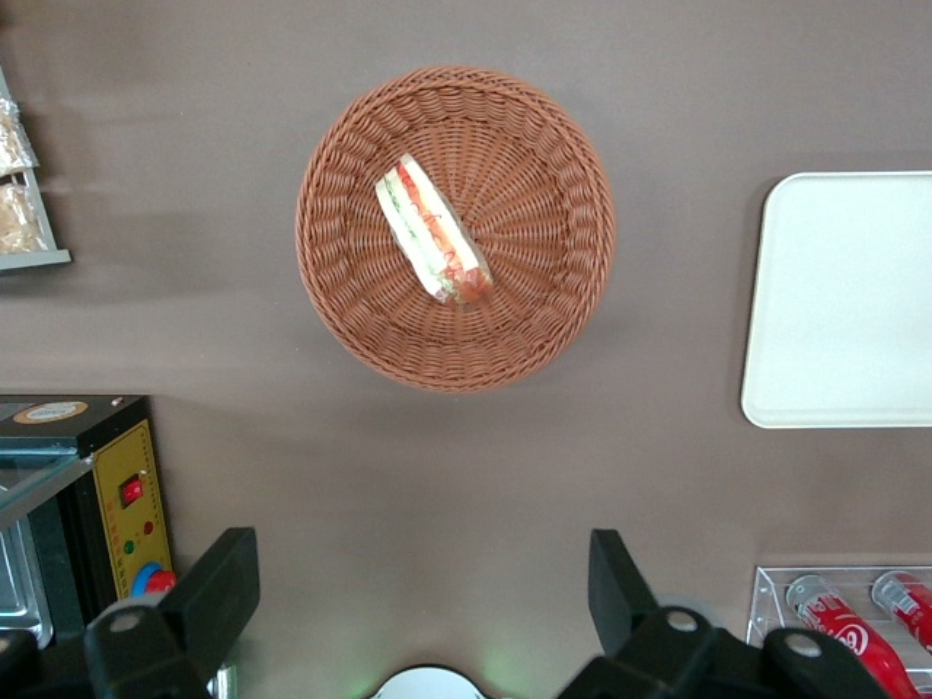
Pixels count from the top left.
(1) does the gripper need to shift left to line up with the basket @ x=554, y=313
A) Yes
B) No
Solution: B
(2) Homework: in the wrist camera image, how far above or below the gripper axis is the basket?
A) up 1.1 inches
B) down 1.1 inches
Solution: A
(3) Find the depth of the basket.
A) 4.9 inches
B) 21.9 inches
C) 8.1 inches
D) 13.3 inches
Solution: B
